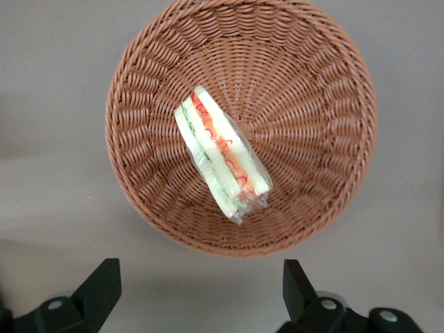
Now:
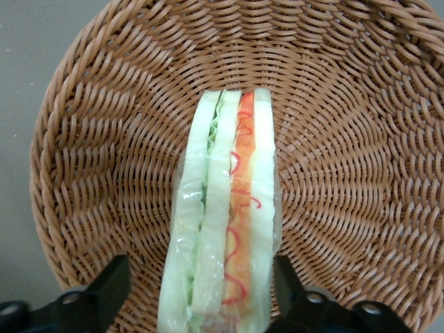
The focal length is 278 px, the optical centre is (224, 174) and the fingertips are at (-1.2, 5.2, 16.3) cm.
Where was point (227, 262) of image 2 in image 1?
[233, 173]
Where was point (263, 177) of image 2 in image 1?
[225, 129]
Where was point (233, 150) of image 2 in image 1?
[205, 127]
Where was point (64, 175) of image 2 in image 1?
[139, 184]
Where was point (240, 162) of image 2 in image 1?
[211, 130]
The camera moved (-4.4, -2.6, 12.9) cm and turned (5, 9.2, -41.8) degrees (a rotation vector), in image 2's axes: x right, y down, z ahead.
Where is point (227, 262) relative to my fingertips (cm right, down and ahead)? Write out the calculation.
Same point in image 1: (233, 173)
Lens distortion: small
With the camera's turn undone = (233, 173) rotated by (-5, -9.2, 41.8) degrees = (182, 186)
Disparity in y = 186 - 262 = -76 px
Pixels from centre = 186 - 174 = 12 px
Depth = (focal length * move down - pixels from centre * move ahead) / disparity = (278 * (-2.6) - 12 * 12.9) / (-76) = (-722.8 - 154.8) / (-76) = -877.6 / (-76) = 11.5 cm
Right of the camera = (x - centre x) * depth / focal length = (227 - 224) * 11.5 / 278 = 0.1 cm
Down from the camera = (y - centre y) * depth / focal length = (262 - 174) * 11.5 / 278 = 3.6 cm
Offset = (right, down, depth) - fingertips = (0.1, 3.6, 11.5) - (-1.2, 5.2, 16.3) = (1.3, -1.6, -4.8) cm
Between the fingers? no
